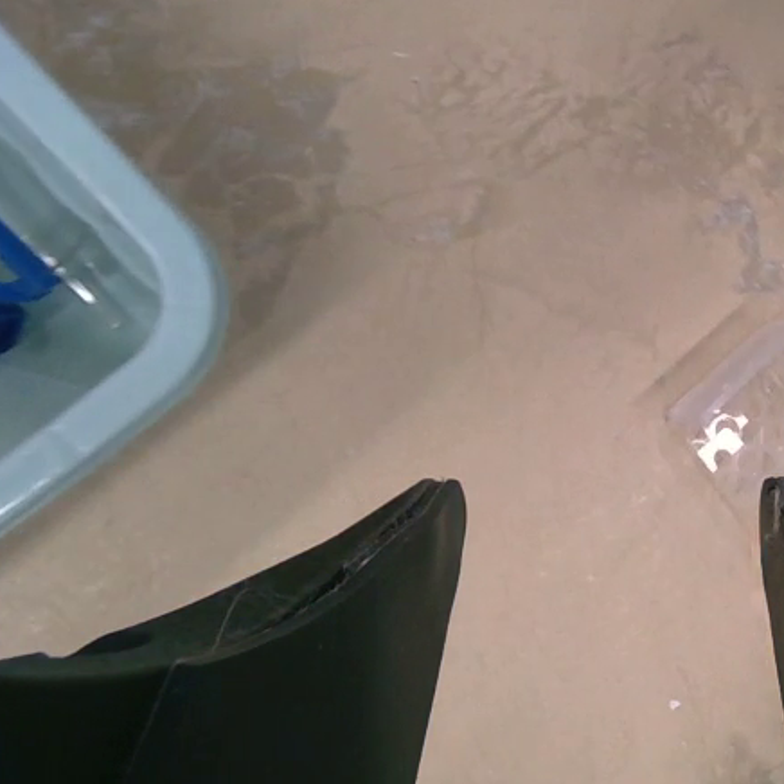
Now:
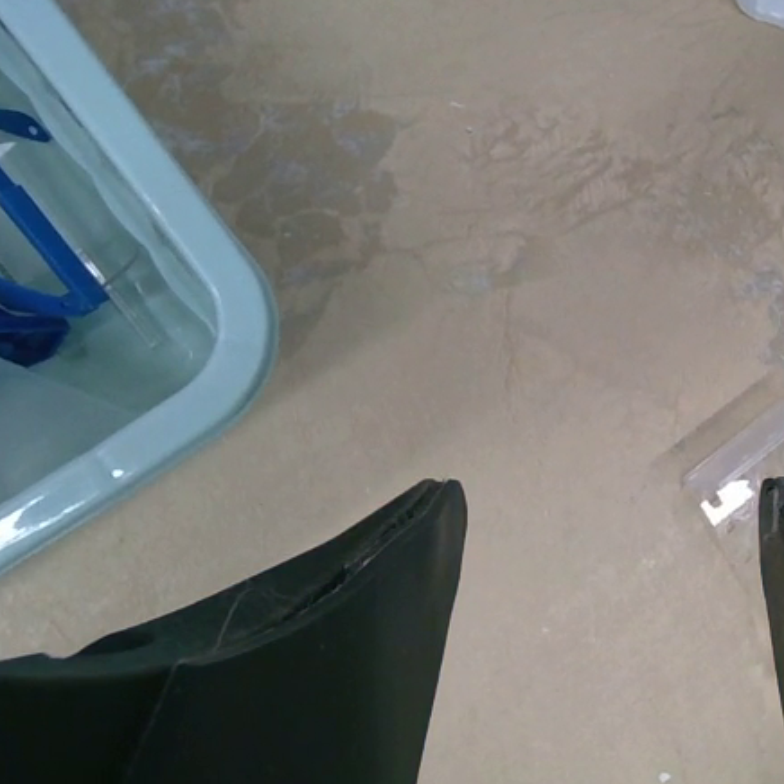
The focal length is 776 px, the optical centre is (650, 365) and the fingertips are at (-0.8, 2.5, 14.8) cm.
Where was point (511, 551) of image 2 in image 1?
[502, 500]
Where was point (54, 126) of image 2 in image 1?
out of view
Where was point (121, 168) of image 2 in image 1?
[50, 146]
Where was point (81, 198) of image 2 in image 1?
[21, 183]
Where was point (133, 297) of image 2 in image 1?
[89, 279]
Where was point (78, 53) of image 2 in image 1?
out of view
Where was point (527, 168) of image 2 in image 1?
[479, 114]
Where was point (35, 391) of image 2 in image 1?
out of view
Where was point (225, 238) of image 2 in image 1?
[164, 203]
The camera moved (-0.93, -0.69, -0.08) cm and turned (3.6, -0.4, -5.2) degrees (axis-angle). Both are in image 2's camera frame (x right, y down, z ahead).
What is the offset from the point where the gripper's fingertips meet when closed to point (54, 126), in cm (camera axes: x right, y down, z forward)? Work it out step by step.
In image 1: out of view, so can't triangulate
Depth ≈ 25.6 cm
Right of the camera ≈ -19.9 cm
Down from the camera ≈ -8.0 cm
Offset = (right, down, depth) - fingertips = (-19.9, -8.0, 25.6) - (-0.8, 2.5, 14.8) = (-19.1, -10.5, 10.8) cm
Between the fingers? no
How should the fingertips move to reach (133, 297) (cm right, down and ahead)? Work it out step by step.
In image 1: (89, 279)
Lens distortion: too large to triangulate
Depth ≈ 29.8 cm
Right of the camera ≈ -20.1 cm
Down from the camera ≈ -2.6 cm
Offset = (right, down, depth) - fingertips = (-20.1, -2.6, 29.8) - (-0.8, 2.5, 14.8) = (-19.3, -5.1, 15.0) cm
Between the fingers? no
